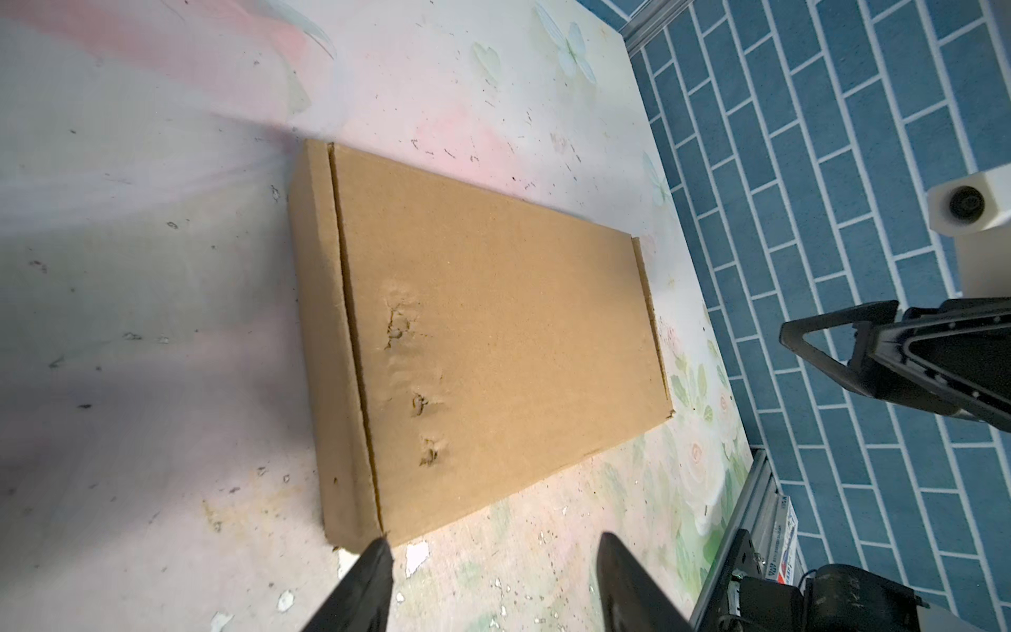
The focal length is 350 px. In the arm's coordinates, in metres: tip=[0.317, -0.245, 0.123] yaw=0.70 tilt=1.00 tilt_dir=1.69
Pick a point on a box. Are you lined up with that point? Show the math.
Box: at (493, 338)
Where the gripper would land if lowered vertically: (385, 525)
Gap right in the picture ≈ 0.053 m
Gap up in the picture ≈ 0.082 m
Picture right, in the arm's axes = (cos(yaw), sin(yaw)) = (cos(0.70), sin(0.70)) = (0.765, 0.644)
Picture up, in the arm's axes = (-sin(yaw), cos(yaw)) = (-0.644, 0.765)
Move = gap right × picture right + gap up × picture up = 0.053 × (0.765, 0.644) + 0.082 × (-0.644, 0.765) = (-0.012, 0.097) m
Target = tip + move = (0.317, -0.245) + (-0.012, 0.097) = (0.305, -0.148) m
Length of the move = √((-0.012)² + 0.097²) = 0.098 m
Lined up (within 0.02 m)? 0.098 ≥ 0.02, so no
